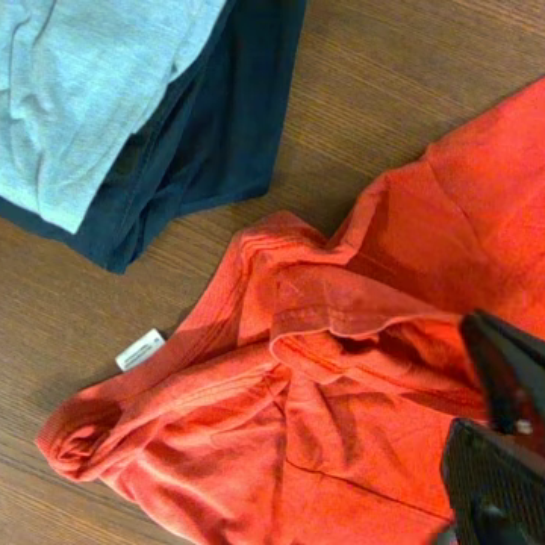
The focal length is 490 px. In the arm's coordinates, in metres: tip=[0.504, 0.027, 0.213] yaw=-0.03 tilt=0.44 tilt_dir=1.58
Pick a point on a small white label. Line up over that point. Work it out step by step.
Small white label: at (140, 351)
Spot straight below the gripper: (216, 321)
Error right in the picture ≈ -0.048 m
Error up in the picture ≈ -0.020 m
Picture right, in the arm's axes = (cos(yaw), sin(yaw)) = (cos(-0.03), sin(-0.03)) = (1.000, -0.030)
Picture up, in the arm's axes = (-sin(yaw), cos(yaw)) = (0.030, 1.000)
Move = error right × picture right + error up × picture up = -0.048 × (1.000, -0.030) + (-0.020) × (0.030, 1.000) = (-0.049, -0.019) m
Target = tip + move = (0.504, 0.027) + (-0.049, -0.019) = (0.455, 0.008) m
Distance to move = √((-0.049)² + (-0.019)²) = 0.053 m
Lined up before the move (within 0.02 m)? 0.053 ≥ 0.02, so no
